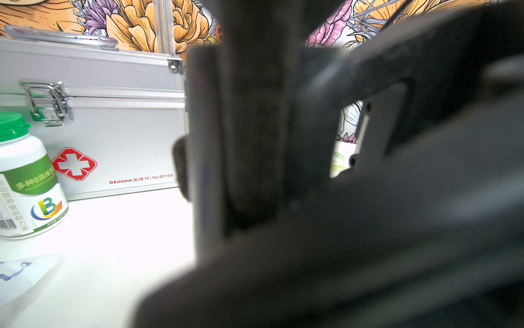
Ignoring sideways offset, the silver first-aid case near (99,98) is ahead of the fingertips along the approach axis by 14.1 centimetres.
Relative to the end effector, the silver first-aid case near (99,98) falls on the left.
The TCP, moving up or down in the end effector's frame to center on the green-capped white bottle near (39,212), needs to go 3.8 centimetres down.
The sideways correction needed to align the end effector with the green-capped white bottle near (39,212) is 21.5 centimetres to the left.
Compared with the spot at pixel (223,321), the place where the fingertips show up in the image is higher.
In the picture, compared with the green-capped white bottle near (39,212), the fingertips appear lower.
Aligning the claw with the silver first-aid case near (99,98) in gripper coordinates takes 16.9 centimetres to the left and 5.3 centimetres up.
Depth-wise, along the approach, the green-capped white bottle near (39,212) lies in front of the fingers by 7.7 centimetres.
